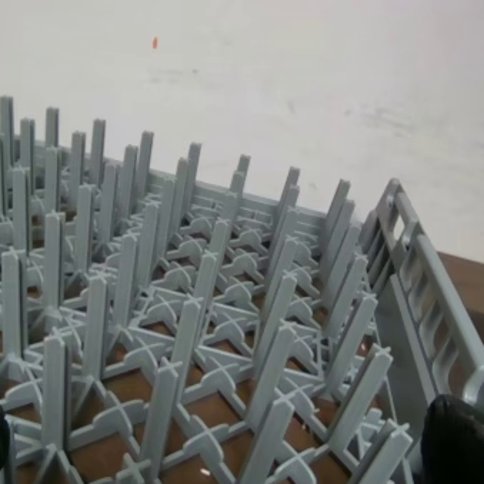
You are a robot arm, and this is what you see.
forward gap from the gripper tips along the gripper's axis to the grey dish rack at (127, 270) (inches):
8
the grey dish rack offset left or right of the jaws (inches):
left: 2
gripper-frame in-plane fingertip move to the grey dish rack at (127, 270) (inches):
left: 2, down: 3
